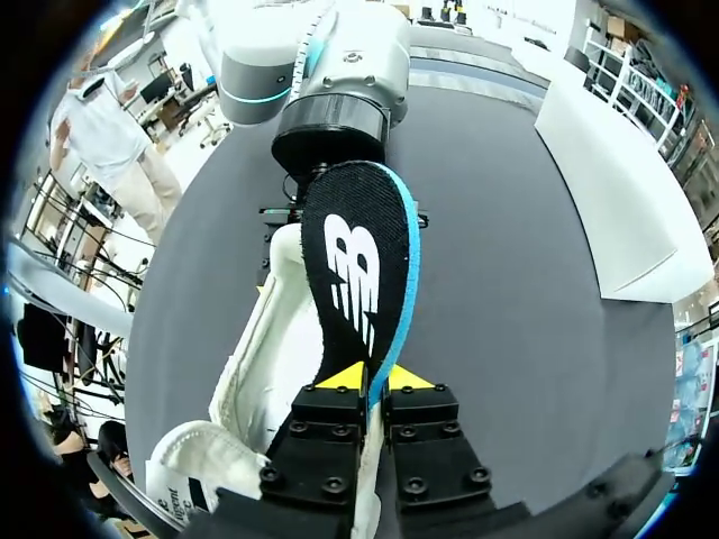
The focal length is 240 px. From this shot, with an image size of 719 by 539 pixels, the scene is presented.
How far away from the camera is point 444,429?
0.06 metres

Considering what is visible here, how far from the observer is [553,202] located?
0.25 meters

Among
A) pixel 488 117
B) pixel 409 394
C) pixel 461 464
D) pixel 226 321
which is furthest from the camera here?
pixel 488 117

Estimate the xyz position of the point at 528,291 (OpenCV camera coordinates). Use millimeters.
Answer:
(158, 16, 208)

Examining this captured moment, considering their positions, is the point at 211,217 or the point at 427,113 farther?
the point at 427,113

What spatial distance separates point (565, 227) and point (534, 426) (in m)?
0.25

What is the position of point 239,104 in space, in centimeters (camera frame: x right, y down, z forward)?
(-16.3, -20.5, 19.0)

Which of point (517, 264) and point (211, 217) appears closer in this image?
point (517, 264)

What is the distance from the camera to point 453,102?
1.201ft

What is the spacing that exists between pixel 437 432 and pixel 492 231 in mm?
230

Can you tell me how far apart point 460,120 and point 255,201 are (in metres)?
0.36

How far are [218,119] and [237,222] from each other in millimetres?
3213

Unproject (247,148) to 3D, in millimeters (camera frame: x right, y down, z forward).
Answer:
(-242, -239, 348)

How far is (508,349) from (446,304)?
0.07 metres

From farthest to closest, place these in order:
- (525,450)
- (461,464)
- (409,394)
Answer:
1. (525,450)
2. (409,394)
3. (461,464)

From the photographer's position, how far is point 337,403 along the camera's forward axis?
0.07 meters

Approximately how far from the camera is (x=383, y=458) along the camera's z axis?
0.16 metres

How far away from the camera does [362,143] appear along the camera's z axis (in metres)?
0.11

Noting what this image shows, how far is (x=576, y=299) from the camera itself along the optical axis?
0.20 metres

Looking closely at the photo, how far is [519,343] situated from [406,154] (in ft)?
0.90

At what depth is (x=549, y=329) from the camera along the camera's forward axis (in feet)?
0.62

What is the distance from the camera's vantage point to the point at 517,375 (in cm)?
17.7
